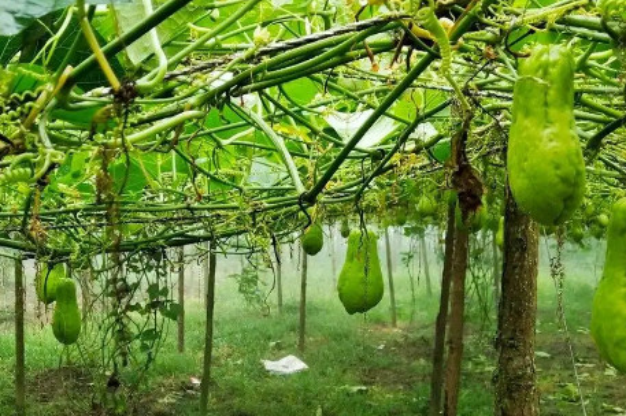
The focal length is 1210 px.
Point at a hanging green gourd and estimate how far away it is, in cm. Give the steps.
Pixel: (545, 137)
Edge pixels: (544, 45), (547, 225)
Apparent size = √((547 - 544)² + (225 - 45)²) = 180 px
Actual size ≈ 17.5 cm
Depth = focal length × actual size / apparent size = 1210 × 17.5 / 180 = 117.6 cm
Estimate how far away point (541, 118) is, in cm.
119.7
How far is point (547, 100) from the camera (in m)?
1.208
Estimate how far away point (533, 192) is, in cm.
115.4
